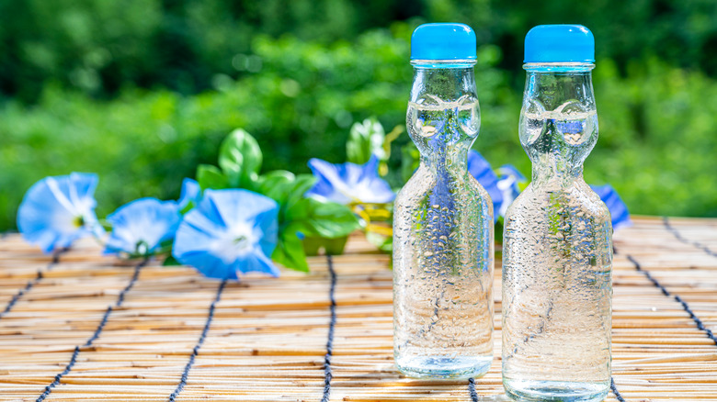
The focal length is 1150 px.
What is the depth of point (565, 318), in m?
0.645
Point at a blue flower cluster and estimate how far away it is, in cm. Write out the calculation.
Pixel: (252, 207)
Opposite edges: (17, 226), (610, 189)
Apparent span = √((610 - 17)² + (226 - 189)²) = 594 px
True span ≈ 47.4 cm
Depth = focal length × true span / apparent span = 1150 × 47.4 / 594 = 91.8 cm
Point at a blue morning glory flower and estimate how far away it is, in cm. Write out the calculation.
Pixel: (229, 234)
Opposite edges: (172, 250), (277, 222)
Apparent span = √((277 - 172)² + (250 - 222)²) = 109 px
True span ≈ 8.0 cm
Depth = focal length × true span / apparent span = 1150 × 8.0 / 109 = 84.4 cm
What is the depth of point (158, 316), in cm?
82.2
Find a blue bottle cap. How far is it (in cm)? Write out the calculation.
Pixel: (559, 44)
Opposite edges: (525, 44), (594, 44)
Apparent span = 594 - 525 = 69 px
True span ≈ 3.7 cm
Depth = focal length × true span / apparent span = 1150 × 3.7 / 69 = 61.7 cm
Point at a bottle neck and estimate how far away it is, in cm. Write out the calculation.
Pixel: (558, 121)
Opposite edges: (556, 185), (560, 64)
Apparent span = √((560 - 556)² + (185 - 64)²) = 121 px
True span ≈ 6.8 cm
Depth = focal length × true span / apparent span = 1150 × 6.8 / 121 = 64.6 cm
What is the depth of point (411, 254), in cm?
68.8
